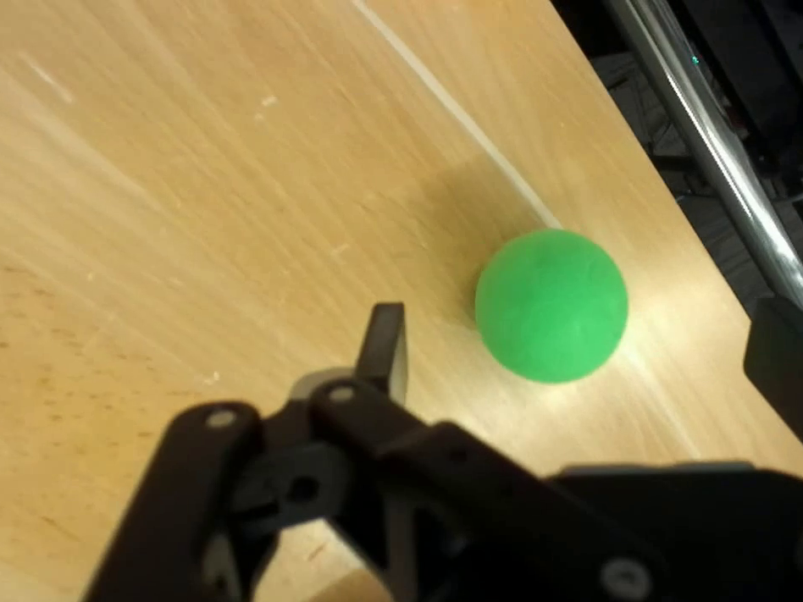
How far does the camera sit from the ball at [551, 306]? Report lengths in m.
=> 0.224 m
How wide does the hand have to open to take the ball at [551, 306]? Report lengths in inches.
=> 2.3 in
